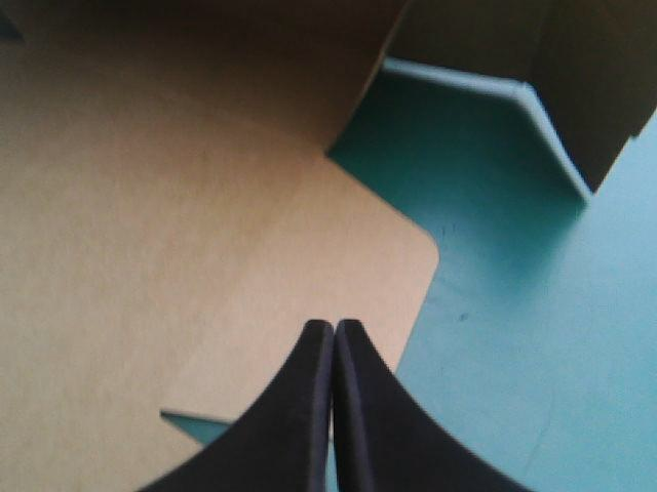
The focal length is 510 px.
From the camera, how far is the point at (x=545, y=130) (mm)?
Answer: The camera is 355 mm from the point at (x=545, y=130).
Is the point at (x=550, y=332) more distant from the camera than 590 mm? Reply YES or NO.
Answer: NO
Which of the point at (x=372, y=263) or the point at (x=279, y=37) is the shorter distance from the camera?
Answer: The point at (x=372, y=263) sits closer.
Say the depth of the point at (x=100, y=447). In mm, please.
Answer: 249 mm from the camera.
